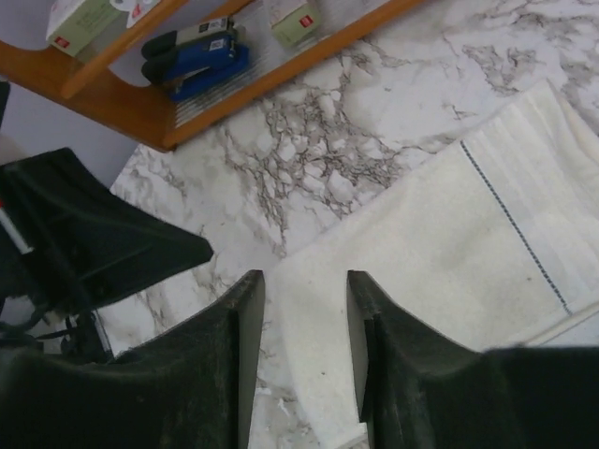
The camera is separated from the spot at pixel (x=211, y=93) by 0.58 m.
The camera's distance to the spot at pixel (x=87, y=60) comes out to 0.48 m.
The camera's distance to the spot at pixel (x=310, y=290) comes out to 0.39 m.
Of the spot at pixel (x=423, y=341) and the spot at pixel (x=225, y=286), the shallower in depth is the spot at pixel (x=423, y=341).
